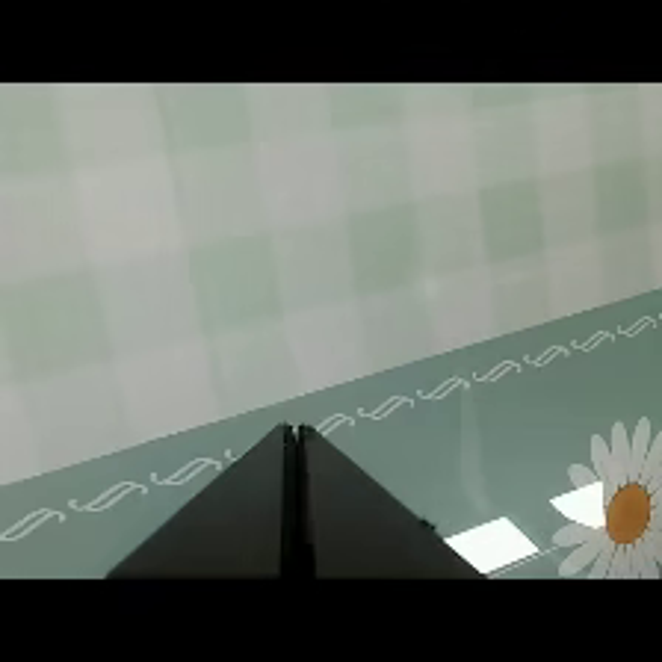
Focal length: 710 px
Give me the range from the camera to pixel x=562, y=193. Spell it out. thirty-nine centimetres
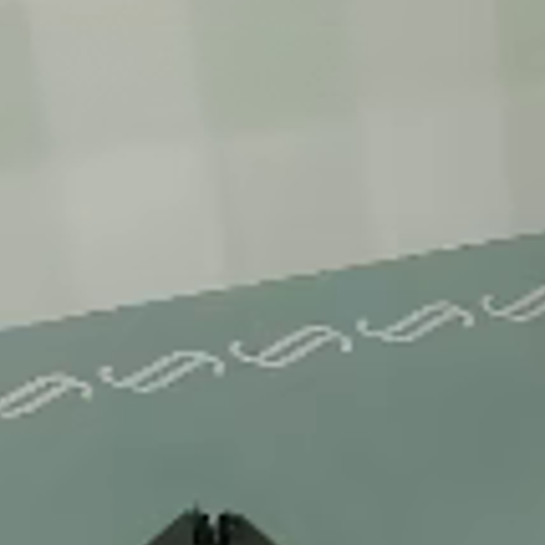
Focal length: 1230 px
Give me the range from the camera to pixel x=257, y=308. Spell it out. thirty-two centimetres
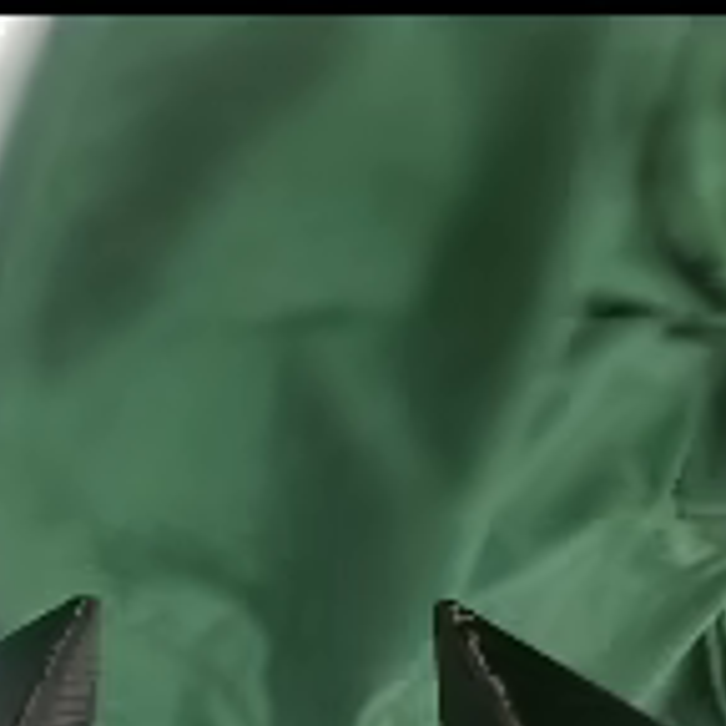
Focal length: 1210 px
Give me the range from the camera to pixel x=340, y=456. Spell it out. thirty-one centimetres
